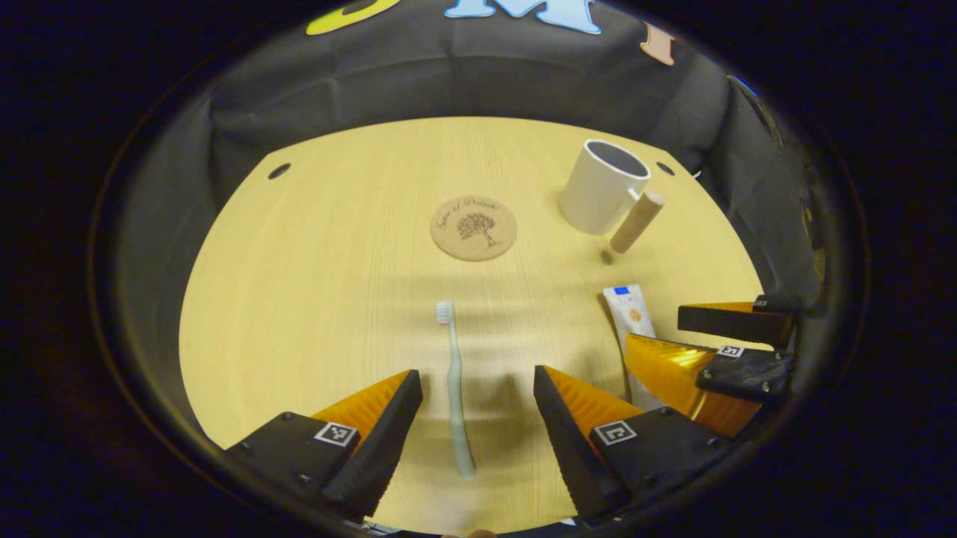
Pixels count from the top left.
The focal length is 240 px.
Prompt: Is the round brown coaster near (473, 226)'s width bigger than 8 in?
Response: nope

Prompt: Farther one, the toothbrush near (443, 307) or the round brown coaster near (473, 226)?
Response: the round brown coaster

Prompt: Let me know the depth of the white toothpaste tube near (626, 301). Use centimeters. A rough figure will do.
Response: 21 cm

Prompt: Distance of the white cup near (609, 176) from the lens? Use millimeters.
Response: 198 mm

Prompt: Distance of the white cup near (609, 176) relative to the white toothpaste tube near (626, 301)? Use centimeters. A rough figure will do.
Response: 15 cm

